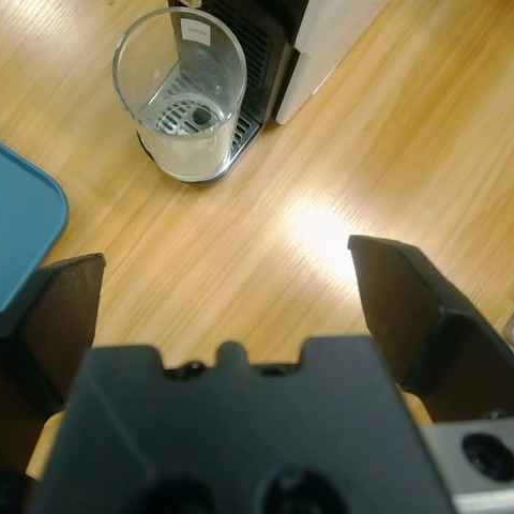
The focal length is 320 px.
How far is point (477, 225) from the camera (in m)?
0.289
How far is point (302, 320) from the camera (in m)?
0.279
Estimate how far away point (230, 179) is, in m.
0.280
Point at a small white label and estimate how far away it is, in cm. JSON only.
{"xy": [197, 34], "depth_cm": 17.8}
